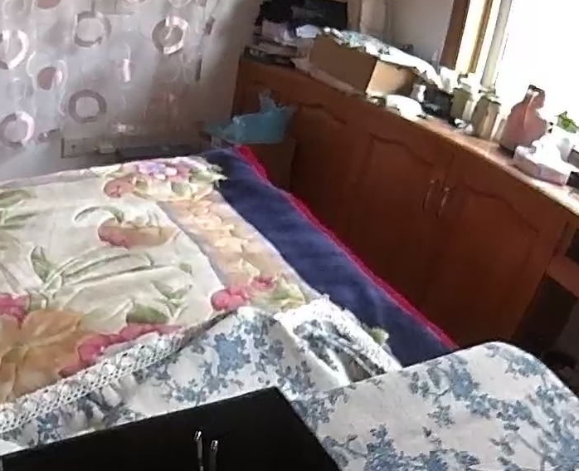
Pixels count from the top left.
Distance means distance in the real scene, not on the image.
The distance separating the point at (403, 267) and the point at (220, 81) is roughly 1.14 m.
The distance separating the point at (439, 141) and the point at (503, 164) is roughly 0.21 m.
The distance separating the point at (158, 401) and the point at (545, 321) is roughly 1.27 m.
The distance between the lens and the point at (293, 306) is 0.90 m.
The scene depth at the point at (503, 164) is 1.33 m.
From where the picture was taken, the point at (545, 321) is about 1.39 m away.
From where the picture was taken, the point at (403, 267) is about 1.62 m away.
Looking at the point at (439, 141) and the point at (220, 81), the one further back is the point at (220, 81).
